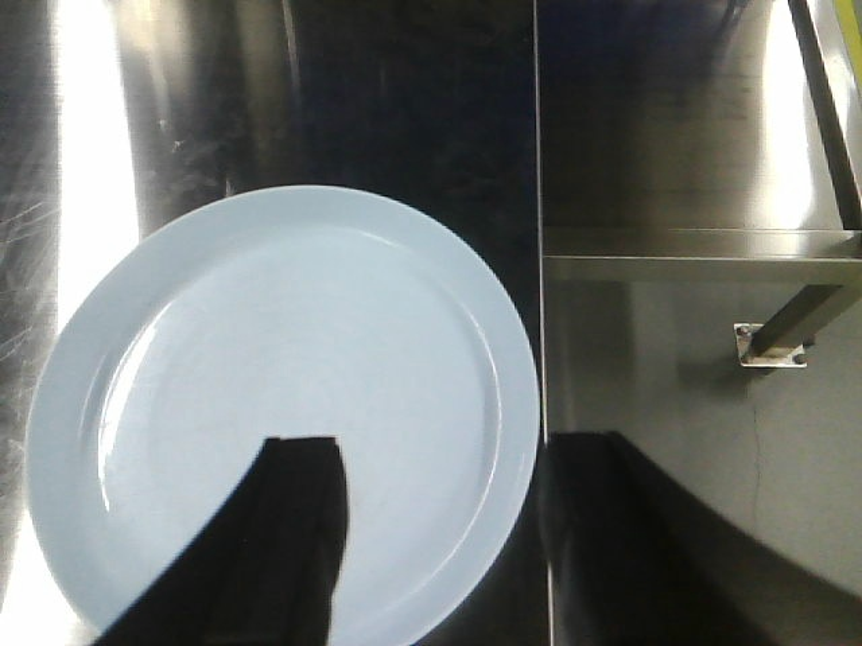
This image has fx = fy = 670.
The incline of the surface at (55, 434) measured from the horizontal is 48 deg.
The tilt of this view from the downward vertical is 25 deg.
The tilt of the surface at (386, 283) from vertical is 83 deg.
